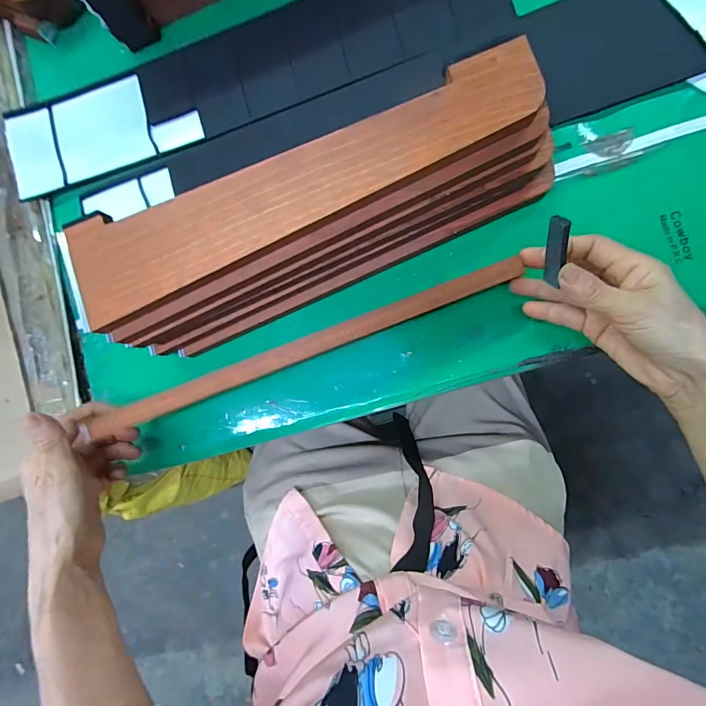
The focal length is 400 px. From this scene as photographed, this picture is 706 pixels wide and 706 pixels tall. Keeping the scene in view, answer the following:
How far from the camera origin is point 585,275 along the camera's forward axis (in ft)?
0.863

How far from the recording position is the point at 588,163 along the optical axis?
335 millimetres

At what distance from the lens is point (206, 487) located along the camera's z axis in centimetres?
93.0

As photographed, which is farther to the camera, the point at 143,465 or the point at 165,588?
the point at 165,588

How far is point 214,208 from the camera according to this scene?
0.912 ft

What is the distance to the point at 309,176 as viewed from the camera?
0.274 meters

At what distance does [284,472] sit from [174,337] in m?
0.213

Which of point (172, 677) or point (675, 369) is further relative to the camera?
point (172, 677)

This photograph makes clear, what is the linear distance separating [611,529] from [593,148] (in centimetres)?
92.0

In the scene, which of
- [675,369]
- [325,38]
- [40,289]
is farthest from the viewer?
[40,289]

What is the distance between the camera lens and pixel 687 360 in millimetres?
238

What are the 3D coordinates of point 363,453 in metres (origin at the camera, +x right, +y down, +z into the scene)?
(0.013, 0.116, 0.469)

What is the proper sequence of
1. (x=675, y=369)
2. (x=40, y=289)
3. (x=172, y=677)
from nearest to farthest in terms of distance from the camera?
1. (x=675, y=369)
2. (x=40, y=289)
3. (x=172, y=677)

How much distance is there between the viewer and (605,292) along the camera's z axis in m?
0.257

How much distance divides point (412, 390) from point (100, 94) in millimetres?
426

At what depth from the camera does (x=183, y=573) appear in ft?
3.493

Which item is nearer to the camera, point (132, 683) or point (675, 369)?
point (675, 369)

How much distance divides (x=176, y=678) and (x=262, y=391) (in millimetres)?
1091

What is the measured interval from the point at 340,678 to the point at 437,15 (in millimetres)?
483

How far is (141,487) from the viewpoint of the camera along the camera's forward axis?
0.800m

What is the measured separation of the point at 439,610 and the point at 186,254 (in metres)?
0.268

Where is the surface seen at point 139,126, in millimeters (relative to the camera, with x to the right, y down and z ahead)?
(-207, -219, 391)

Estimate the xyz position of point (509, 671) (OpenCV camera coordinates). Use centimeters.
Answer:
(6.4, 13.0, 16.5)
